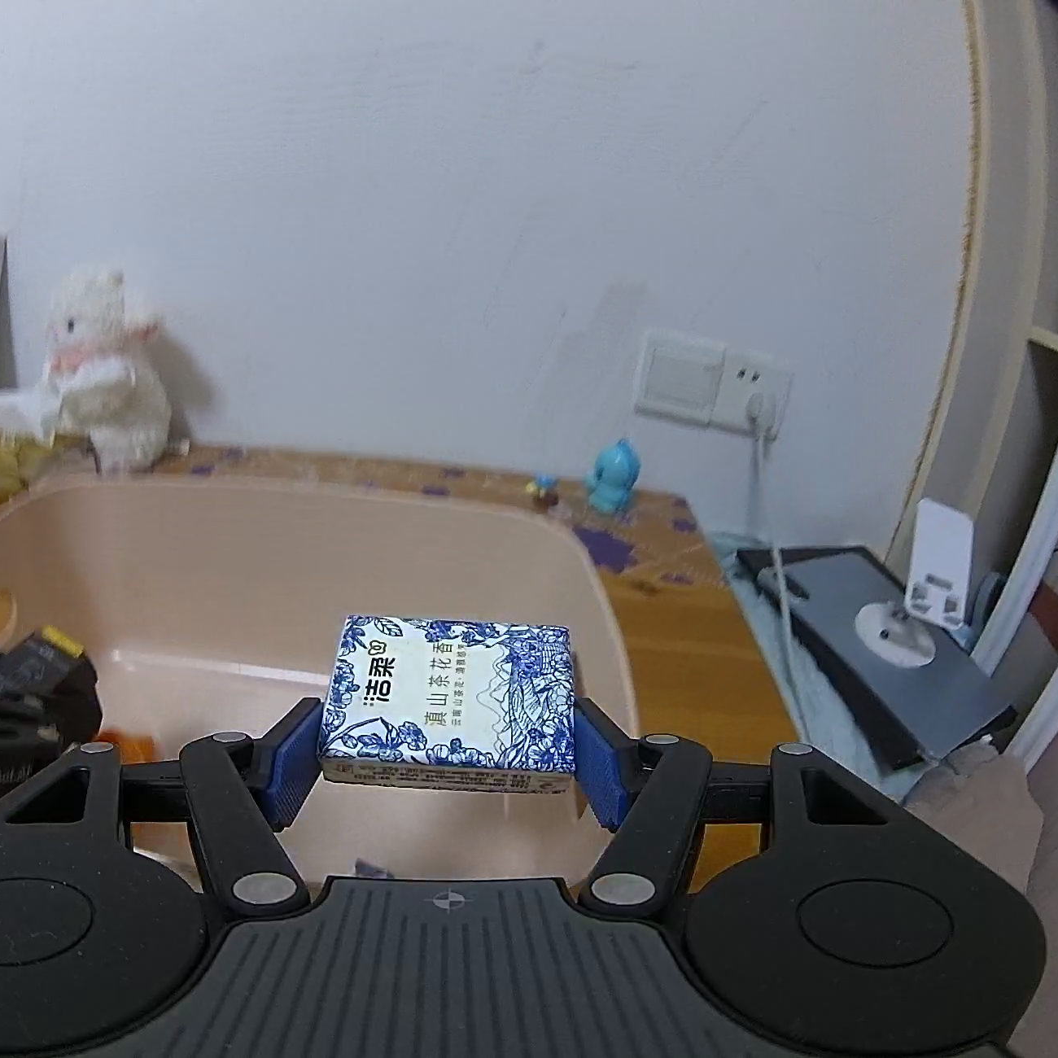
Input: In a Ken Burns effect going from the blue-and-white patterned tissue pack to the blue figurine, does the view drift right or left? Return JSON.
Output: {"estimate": "right"}
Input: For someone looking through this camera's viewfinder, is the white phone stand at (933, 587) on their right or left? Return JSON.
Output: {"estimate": "right"}
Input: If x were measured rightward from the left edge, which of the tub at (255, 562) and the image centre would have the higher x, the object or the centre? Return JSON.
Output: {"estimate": "the centre"}
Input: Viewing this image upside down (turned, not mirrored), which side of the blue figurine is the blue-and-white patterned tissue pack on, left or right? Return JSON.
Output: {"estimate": "right"}
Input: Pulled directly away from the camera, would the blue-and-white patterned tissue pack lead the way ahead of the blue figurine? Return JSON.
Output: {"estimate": "no"}
